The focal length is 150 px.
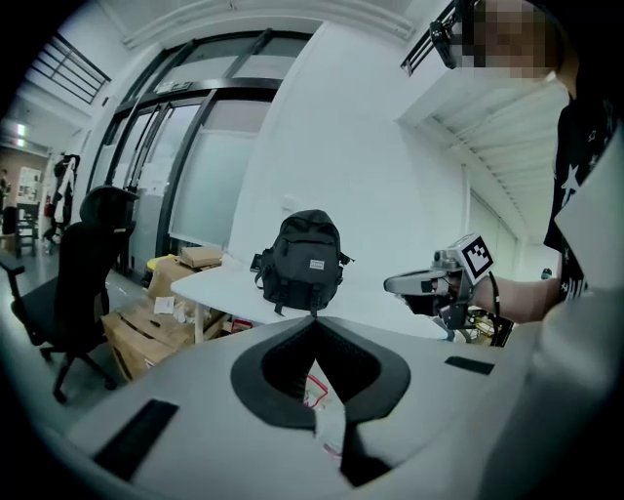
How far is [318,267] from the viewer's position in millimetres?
531

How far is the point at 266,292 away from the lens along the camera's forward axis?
536 mm

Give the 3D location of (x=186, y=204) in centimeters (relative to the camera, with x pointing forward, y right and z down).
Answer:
(126.0, -138.0, -46.8)

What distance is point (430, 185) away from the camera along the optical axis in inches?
47.98

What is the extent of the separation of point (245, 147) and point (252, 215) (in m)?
0.882

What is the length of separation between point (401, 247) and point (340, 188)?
74.9cm

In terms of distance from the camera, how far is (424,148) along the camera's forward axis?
1173mm

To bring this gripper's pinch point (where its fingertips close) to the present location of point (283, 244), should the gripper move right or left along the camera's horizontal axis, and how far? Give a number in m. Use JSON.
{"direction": "left", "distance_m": 0.125}

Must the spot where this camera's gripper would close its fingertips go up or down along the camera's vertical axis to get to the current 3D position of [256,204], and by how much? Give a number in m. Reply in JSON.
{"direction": "up", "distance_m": 0.377}

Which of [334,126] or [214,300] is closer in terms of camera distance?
[214,300]

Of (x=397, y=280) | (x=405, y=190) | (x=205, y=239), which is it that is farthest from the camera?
(x=205, y=239)

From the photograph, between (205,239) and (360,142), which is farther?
(205,239)

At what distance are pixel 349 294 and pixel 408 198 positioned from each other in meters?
1.040

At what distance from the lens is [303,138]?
1.033m

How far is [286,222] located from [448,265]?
530mm

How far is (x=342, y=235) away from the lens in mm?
1131

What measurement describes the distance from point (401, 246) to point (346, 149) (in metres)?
0.969

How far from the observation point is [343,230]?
113.0 centimetres

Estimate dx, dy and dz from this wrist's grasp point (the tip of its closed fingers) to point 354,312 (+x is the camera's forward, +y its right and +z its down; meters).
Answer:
(0.495, 0.170, 0.235)

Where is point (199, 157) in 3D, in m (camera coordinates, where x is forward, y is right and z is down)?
(1.231, -1.277, -1.003)

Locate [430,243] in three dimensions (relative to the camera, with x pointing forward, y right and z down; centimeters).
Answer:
(126.8, 118.5, -4.2)

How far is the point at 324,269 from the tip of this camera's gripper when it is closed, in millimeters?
423

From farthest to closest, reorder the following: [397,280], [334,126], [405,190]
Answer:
1. [405,190]
2. [334,126]
3. [397,280]

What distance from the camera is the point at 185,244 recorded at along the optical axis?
1336mm

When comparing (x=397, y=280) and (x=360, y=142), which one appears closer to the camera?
(x=397, y=280)

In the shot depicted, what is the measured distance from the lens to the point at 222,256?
32.77 inches

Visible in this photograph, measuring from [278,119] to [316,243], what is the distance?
46.59 inches
